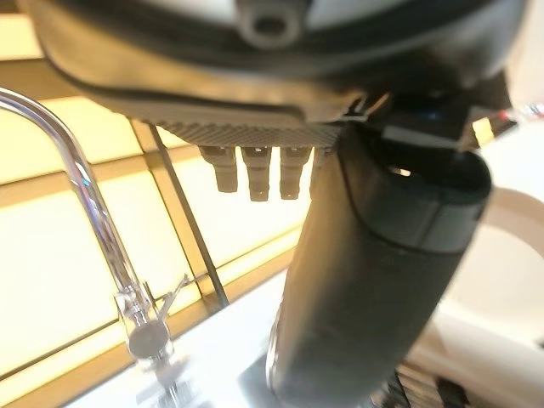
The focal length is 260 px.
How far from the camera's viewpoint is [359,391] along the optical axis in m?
0.08

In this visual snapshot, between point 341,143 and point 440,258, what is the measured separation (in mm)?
34

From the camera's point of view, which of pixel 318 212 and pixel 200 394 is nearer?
pixel 318 212

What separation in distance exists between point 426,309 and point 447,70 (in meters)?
0.05

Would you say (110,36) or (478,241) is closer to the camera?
(110,36)

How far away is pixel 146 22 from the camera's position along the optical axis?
0.04 metres

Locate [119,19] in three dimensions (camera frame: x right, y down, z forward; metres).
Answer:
(-0.026, -0.031, 0.039)

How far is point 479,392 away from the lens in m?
0.17

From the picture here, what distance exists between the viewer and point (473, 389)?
17.7cm

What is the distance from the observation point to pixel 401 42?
4.2cm

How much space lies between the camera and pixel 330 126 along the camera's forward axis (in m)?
0.06

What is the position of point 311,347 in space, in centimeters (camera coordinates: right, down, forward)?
(0.8, 3.9, 7.8)

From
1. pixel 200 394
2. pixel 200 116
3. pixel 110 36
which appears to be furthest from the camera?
pixel 200 394

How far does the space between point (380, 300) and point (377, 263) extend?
1.1 cm

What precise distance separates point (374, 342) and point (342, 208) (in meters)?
0.04

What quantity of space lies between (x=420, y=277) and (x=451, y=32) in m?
0.05

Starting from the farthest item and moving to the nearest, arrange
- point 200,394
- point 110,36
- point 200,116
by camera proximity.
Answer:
1. point 200,394
2. point 200,116
3. point 110,36

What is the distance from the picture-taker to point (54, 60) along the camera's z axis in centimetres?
4.7

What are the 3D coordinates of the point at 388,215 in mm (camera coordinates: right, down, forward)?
(21, 0, 53)

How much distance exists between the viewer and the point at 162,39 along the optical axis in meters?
0.04

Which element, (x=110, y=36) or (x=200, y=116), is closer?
(x=110, y=36)

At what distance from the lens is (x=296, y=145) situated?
0.08 meters
